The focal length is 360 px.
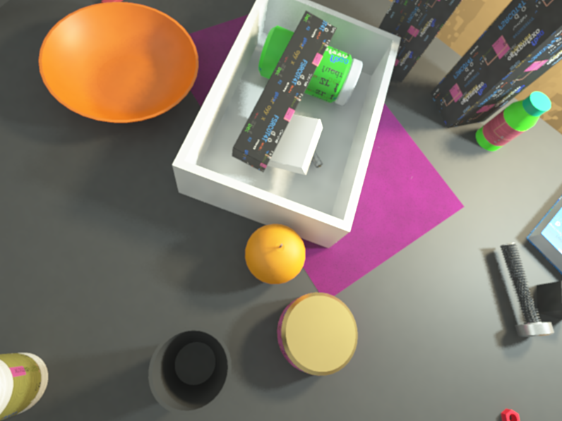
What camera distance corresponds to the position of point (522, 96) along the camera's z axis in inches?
32.57

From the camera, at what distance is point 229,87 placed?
1.494 feet

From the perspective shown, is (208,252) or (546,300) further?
(546,300)

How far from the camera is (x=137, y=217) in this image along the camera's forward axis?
0.421 m

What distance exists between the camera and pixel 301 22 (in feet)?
1.430

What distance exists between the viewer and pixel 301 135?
43.5 centimetres

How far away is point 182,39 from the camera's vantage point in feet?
1.566

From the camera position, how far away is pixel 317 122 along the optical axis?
1.424ft

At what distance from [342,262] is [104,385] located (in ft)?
0.957

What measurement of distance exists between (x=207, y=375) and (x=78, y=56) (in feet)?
1.403

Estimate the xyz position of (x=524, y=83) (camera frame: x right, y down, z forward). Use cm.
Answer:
(32.7, -17.1, 47.8)

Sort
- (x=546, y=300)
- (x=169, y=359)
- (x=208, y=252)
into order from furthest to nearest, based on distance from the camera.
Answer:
(x=546, y=300), (x=208, y=252), (x=169, y=359)

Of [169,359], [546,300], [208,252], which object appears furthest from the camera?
[546,300]

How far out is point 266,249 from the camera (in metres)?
0.373

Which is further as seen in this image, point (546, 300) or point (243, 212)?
point (546, 300)

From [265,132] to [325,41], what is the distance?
13.9 centimetres

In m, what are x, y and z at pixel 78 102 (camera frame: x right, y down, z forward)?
(-0.248, -0.132, 0.434)

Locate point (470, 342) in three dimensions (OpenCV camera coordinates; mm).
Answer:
(236, 164, 442)

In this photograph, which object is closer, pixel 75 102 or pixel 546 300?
pixel 75 102

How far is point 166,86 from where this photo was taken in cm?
48.2

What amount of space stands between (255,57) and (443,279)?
16.10 inches

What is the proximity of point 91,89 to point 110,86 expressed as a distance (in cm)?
2.3

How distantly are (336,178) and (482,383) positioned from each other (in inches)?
12.08
